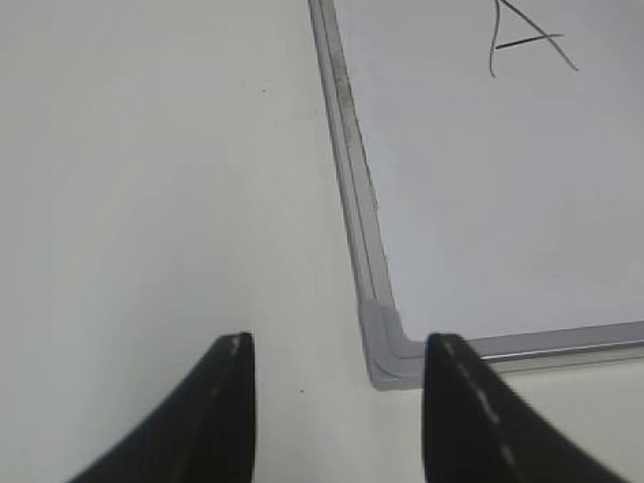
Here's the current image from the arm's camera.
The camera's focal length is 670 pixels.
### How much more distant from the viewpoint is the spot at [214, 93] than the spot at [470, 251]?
Roughly 9.3 cm.

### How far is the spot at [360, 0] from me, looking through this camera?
Roughly 54.7 cm.

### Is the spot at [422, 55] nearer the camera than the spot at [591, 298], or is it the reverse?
The spot at [591, 298].

